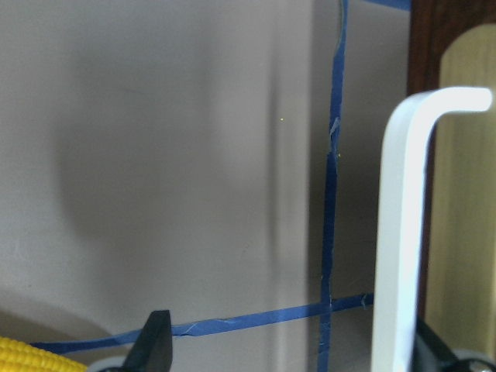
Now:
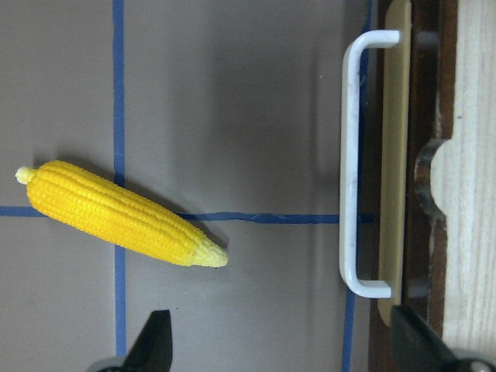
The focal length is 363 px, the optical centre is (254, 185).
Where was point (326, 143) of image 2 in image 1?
[288, 213]
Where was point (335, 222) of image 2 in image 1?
[303, 316]
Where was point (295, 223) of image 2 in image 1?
[249, 328]
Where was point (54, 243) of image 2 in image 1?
out of view
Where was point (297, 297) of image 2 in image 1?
out of view
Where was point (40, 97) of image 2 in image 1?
out of view
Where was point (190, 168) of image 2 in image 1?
[82, 270]
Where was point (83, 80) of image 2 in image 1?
out of view
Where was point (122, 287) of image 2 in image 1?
out of view
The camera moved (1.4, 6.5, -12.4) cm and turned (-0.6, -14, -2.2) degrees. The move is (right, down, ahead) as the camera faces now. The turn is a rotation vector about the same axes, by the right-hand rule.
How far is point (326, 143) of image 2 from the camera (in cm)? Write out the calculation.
Match in image 1: (288, 213)
Lens distortion: small
With the camera's turn undone = (288, 213) rotated by (0.6, 14, 2.2) degrees = (380, 214)
Shift in y = 214 − 143 = 71 px
Pixels from centre = 214 − 185 = 29 px
Depth = (focal length × move down − pixels from centre × move ahead) ÷ shift = (363 × 6.5 − 29 × (-12.4)) ÷ 71 = (2359.5 − (-359.6)) ÷ 71 = 2719.1 ÷ 71 = 38.3 cm
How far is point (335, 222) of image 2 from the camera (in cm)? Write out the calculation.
Match in image 1: (303, 316)
Lens distortion: small
With the camera's turn undone = (303, 316) rotated by (0.6, 14, 2.2) degrees = (392, 324)
Shift in y = 324 − 222 = 102 px
Pixels from centre = 324 − 185 = 139 px
Depth = (focal length × move down − pixels from centre × move ahead) ÷ shift = (363 × 6.5 − 139 × (-12.4)) ÷ 102 = (2359.5 − (-1723.6)) ÷ 102 = 4083.1 ÷ 102 = 40.0 cm
